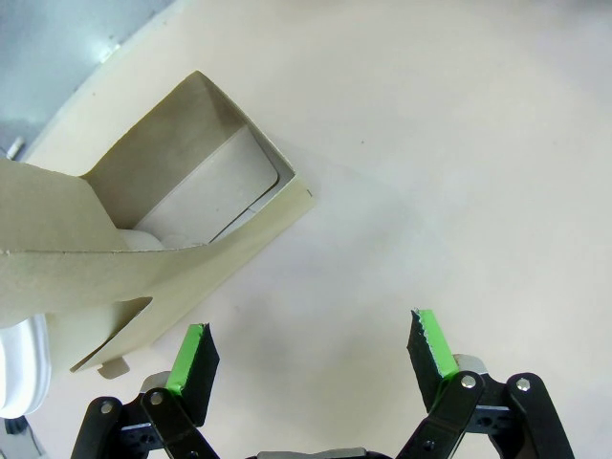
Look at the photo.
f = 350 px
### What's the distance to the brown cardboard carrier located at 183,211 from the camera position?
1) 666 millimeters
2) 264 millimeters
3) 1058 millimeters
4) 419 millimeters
2) 264 millimeters

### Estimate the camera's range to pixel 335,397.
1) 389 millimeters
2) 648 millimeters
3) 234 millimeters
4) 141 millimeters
3) 234 millimeters

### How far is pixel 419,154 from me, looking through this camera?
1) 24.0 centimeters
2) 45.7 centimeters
1) 24.0 centimeters

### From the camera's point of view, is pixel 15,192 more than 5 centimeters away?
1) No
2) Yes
2) Yes

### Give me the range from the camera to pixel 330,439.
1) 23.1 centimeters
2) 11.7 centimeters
1) 23.1 centimeters

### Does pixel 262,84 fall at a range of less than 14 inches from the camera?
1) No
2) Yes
2) Yes

